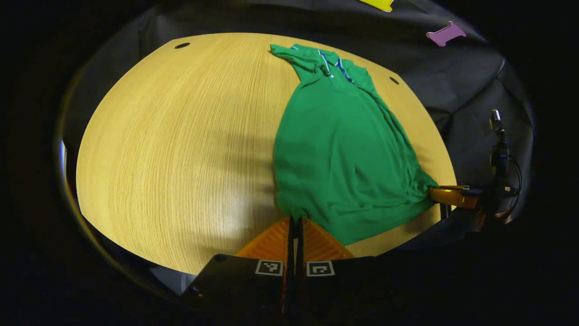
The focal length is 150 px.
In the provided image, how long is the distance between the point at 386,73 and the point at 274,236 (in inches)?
32.63

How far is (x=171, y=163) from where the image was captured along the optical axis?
13.8cm

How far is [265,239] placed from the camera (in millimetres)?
101

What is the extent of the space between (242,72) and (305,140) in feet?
0.670

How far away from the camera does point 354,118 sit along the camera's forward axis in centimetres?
23.4

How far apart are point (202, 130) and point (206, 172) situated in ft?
0.218

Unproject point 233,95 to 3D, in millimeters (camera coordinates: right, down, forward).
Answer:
(-89, -128, 196)

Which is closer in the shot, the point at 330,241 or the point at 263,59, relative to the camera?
the point at 330,241

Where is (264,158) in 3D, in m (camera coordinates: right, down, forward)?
(-0.030, -0.010, 0.179)

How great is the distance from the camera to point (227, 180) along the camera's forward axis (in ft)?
0.515

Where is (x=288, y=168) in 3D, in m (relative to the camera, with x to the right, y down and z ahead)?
(0.000, 0.005, 0.180)

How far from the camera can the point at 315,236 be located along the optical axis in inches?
4.14

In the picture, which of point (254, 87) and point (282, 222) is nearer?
point (282, 222)

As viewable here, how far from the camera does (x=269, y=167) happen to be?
0.178 m

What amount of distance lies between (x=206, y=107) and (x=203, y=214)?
0.169 metres

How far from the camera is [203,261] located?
0.115m

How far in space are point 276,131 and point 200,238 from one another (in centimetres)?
18.6

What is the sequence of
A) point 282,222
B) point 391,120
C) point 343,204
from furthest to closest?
point 391,120
point 343,204
point 282,222

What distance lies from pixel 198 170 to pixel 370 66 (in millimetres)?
712

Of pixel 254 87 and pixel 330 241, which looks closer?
pixel 330 241

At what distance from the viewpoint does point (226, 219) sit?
0.143m

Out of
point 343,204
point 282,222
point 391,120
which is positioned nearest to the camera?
point 282,222

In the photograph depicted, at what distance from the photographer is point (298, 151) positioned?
0.190 m
